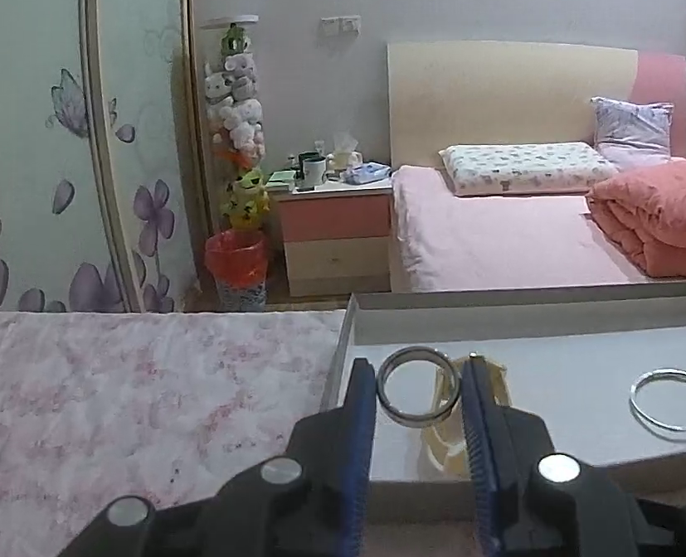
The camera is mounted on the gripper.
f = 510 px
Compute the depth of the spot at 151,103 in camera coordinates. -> 1737 mm
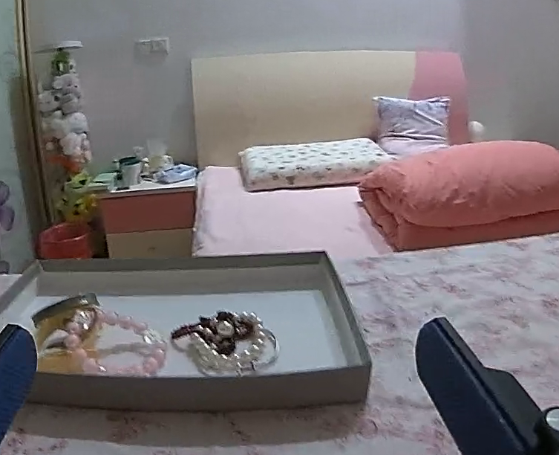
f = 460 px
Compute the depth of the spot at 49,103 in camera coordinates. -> 1938 mm
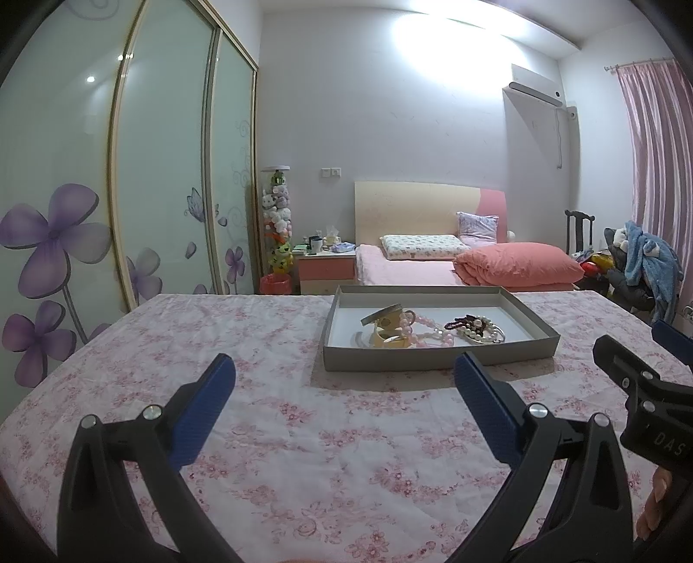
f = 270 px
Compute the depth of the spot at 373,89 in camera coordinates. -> 1915 mm
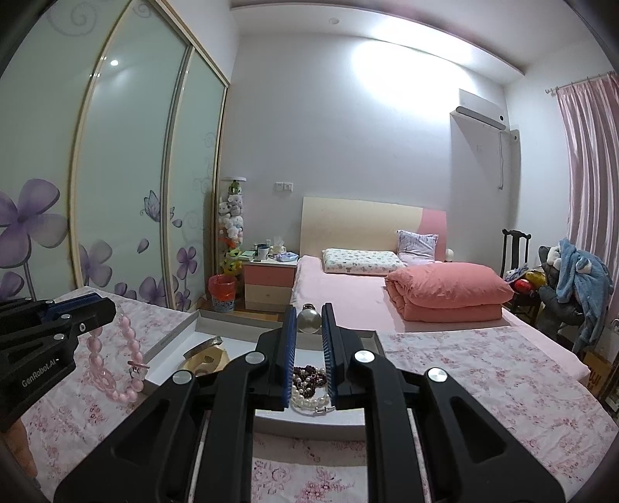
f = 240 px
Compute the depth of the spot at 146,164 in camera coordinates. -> 1133 mm
